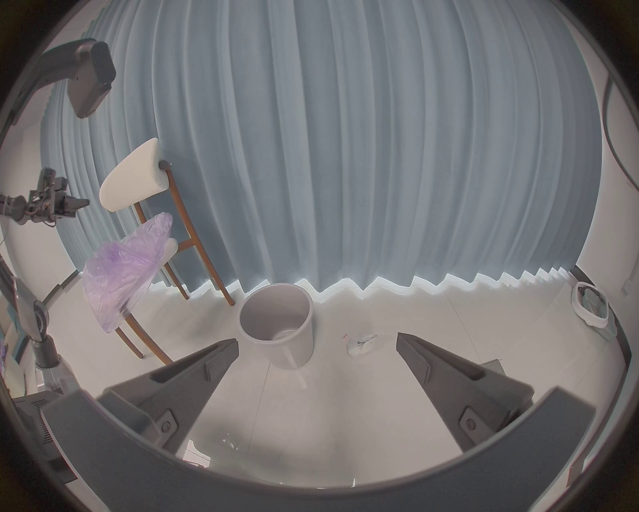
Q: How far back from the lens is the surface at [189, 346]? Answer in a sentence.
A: The surface at [189, 346] appears at a camera distance of 21.9 inches.
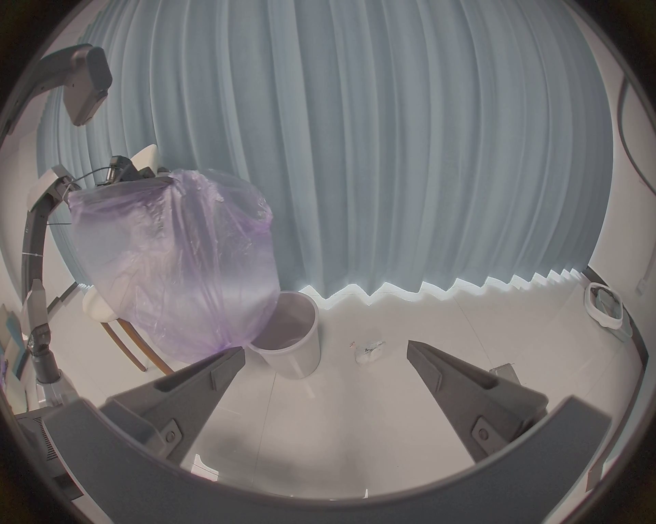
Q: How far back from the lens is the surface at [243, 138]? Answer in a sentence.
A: The surface at [243, 138] appears at a camera distance of 18.6 inches.
